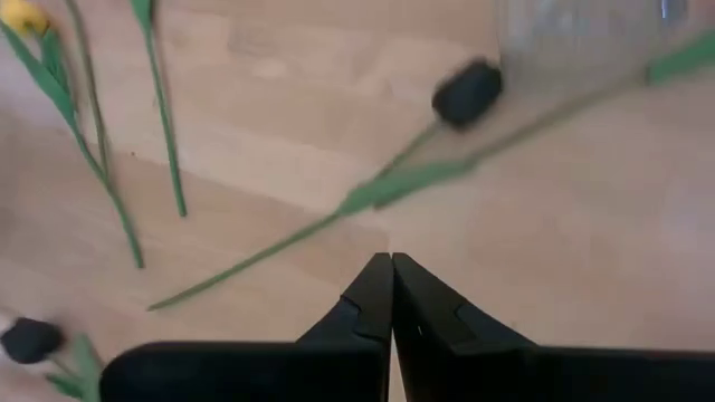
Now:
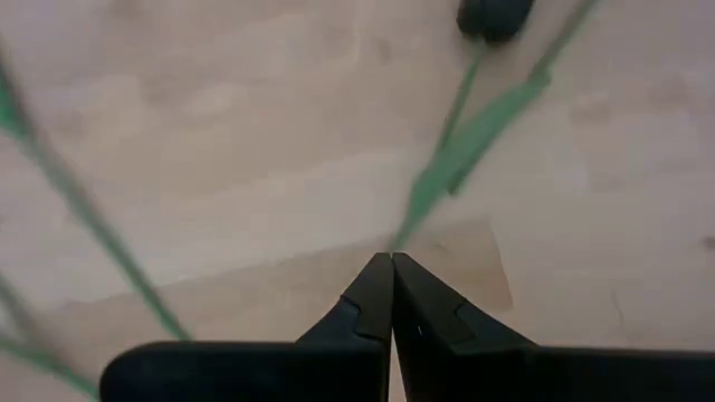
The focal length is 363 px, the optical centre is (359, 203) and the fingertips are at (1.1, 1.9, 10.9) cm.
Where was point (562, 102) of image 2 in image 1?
[478, 187]
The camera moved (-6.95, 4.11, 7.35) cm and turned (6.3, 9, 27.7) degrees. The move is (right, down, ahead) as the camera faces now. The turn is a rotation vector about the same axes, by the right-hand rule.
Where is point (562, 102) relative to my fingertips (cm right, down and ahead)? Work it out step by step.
In image 1: (478, 187)
Lens distortion: small
With the camera's turn undone = (478, 187) rotated by (-6.3, -9, -27.7) degrees = (408, 187)
Parallax in x = 408 − 562 = -154 px
Pixels from centre = 408 − 359 = 49 px
Depth = (focal length × move right − pixels from centre × move ahead) / parallax = (363 × (-6.95) − 49 × 7.35) / (-154) = (-2522.85 − 360.15) / (-154) = -2883 / (-154) = 18.7 cm
Right of the camera ≈ 10.6 cm
Down from the camera ≈ -5.3 cm
Offset = (right, down, depth) − fingertips = (10.6, -5.3, 18.7) − (1.1, 1.9, 10.9) = (9.5, -7.2, 7.8) cm
Between the fingers? no
